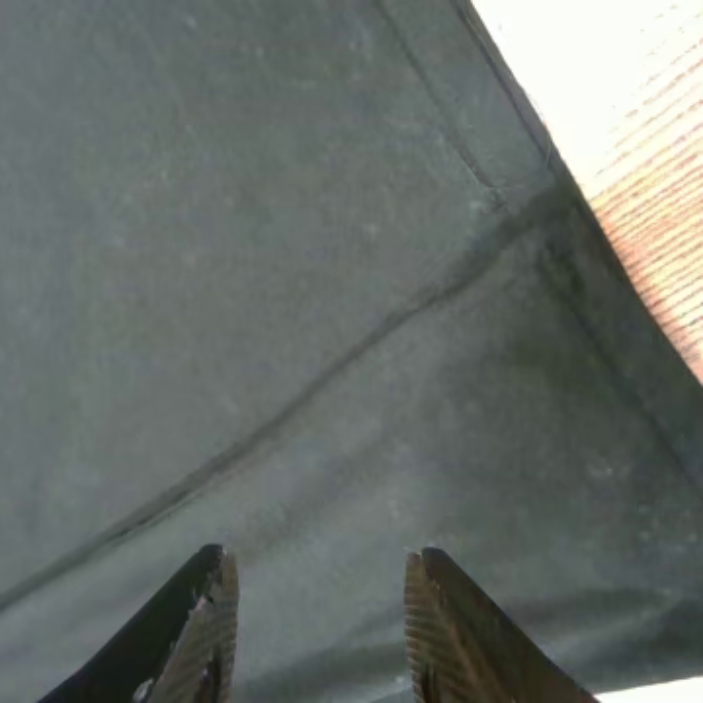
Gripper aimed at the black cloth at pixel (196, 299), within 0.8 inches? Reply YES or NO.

NO.

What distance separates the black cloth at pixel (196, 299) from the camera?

9.3 inches.

